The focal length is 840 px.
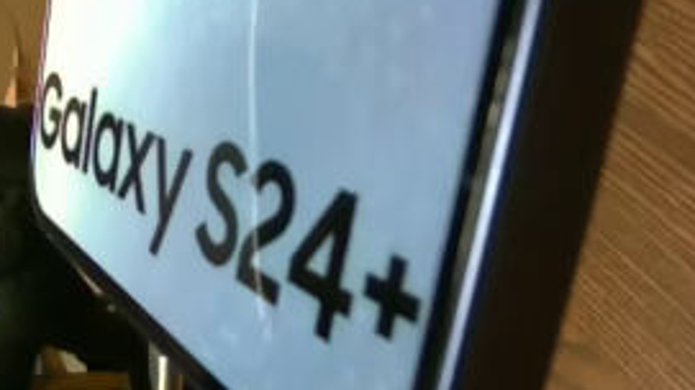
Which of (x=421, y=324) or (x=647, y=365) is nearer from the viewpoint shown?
(x=421, y=324)

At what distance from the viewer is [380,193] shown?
4.8 cm

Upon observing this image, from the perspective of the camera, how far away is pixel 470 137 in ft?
0.14

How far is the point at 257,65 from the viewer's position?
6.0cm

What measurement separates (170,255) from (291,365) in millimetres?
20

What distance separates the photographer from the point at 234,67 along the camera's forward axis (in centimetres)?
6.2

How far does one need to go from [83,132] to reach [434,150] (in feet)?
0.18

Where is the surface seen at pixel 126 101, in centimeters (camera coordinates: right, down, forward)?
(-2.1, -0.9, 7.9)

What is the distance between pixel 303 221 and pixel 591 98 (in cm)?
1.9

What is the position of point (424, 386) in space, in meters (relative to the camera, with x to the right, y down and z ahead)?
(0.004, 0.010, 0.045)

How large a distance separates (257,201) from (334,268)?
10mm

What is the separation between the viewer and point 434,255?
1.76 inches

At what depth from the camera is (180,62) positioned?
70 mm

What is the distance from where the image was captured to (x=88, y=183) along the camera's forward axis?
8.8 centimetres

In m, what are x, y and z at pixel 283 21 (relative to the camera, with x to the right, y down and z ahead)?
(-0.005, -0.012, 0.058)

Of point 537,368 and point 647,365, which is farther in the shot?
point 647,365

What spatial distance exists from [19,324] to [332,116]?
1711 mm

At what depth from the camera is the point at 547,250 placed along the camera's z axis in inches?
1.74

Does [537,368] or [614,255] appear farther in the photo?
[614,255]

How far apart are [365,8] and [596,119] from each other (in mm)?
15

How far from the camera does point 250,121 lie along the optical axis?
6.0 cm
